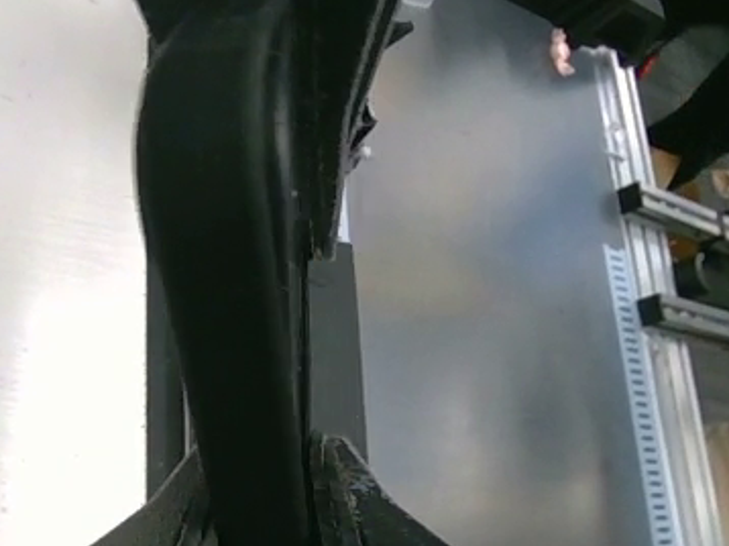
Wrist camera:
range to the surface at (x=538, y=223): 76.4cm
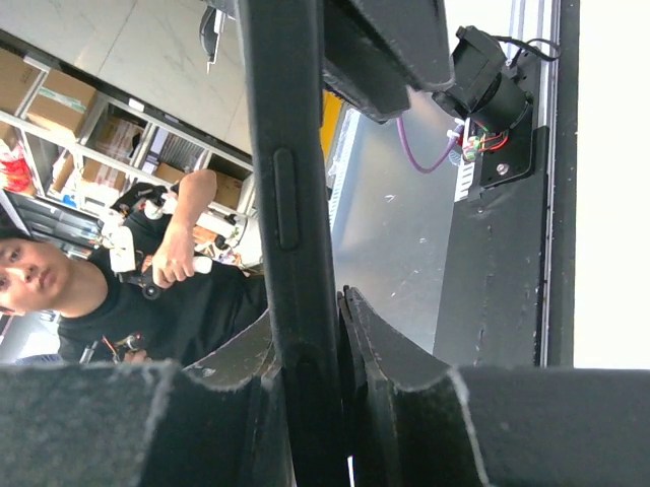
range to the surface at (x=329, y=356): 7.7cm
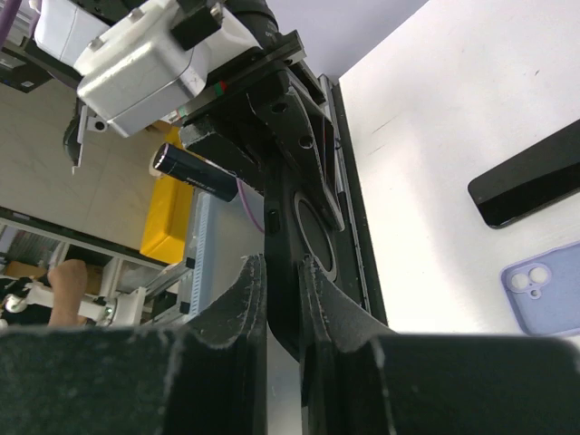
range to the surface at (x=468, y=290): 38.4cm
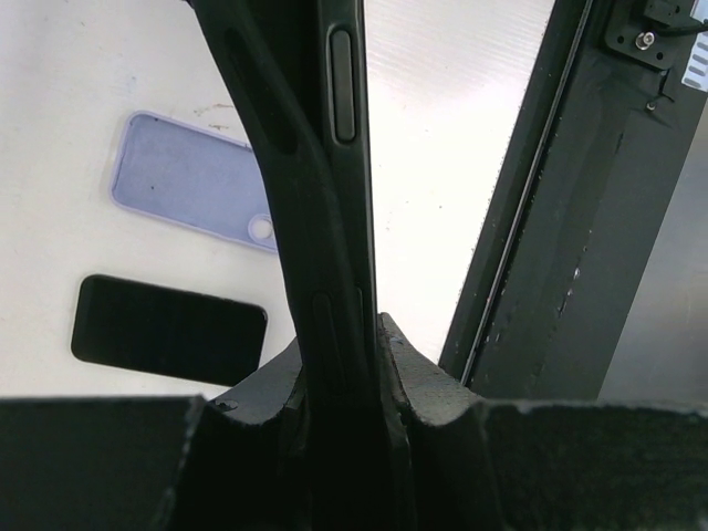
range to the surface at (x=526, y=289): 38.1cm
